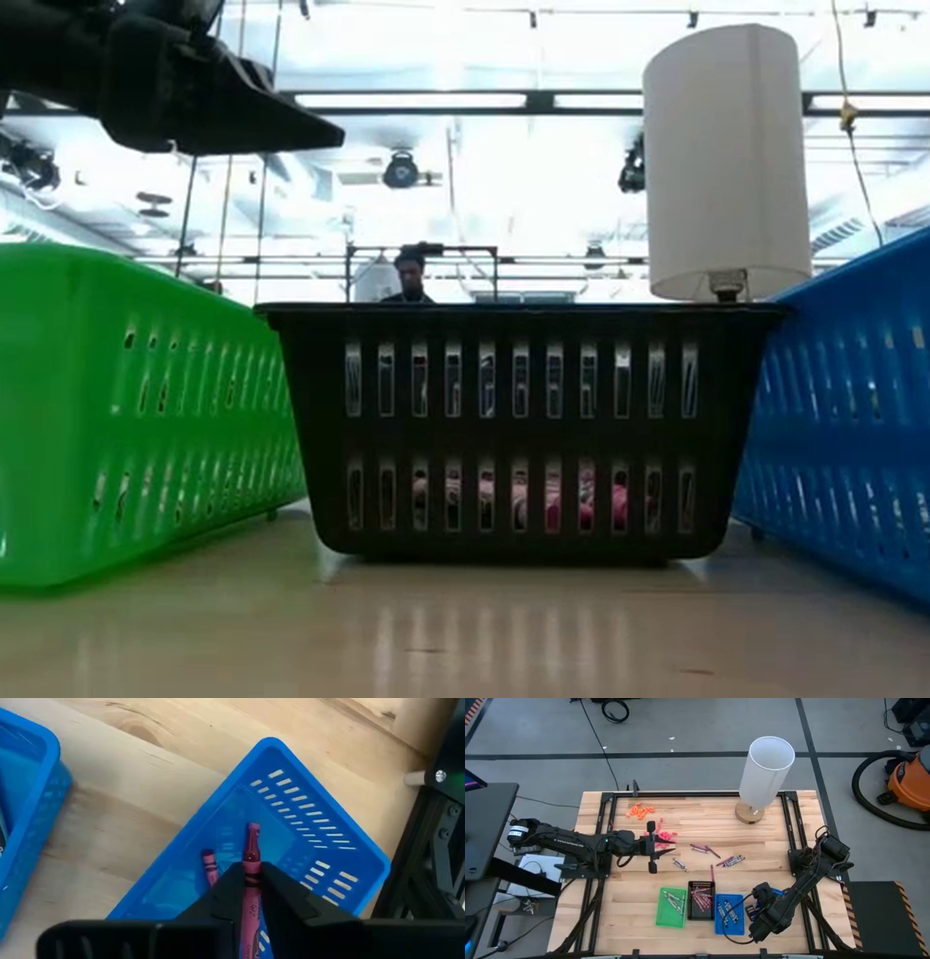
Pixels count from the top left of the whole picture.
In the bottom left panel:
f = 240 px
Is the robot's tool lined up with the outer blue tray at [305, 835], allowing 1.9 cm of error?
no
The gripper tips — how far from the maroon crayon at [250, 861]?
~1.0 cm
